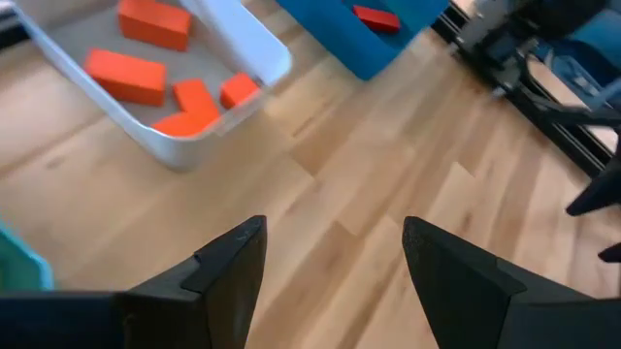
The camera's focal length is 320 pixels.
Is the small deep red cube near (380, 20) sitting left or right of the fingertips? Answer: Right.
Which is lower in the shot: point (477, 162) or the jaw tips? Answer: The jaw tips.
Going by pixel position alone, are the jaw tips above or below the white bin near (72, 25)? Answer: Below.
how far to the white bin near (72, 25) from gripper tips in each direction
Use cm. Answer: 23.6 centimetres to the left, 9.0 centimetres up, 22.4 centimetres forward.
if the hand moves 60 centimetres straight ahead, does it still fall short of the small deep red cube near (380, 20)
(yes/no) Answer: No.
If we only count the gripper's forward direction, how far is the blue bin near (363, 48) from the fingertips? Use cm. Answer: ~31.2 centimetres.
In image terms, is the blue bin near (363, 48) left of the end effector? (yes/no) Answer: No.
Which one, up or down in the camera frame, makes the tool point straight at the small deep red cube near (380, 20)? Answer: Up.
